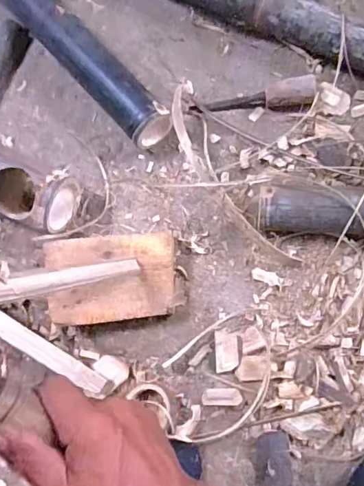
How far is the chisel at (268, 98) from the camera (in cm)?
70.7
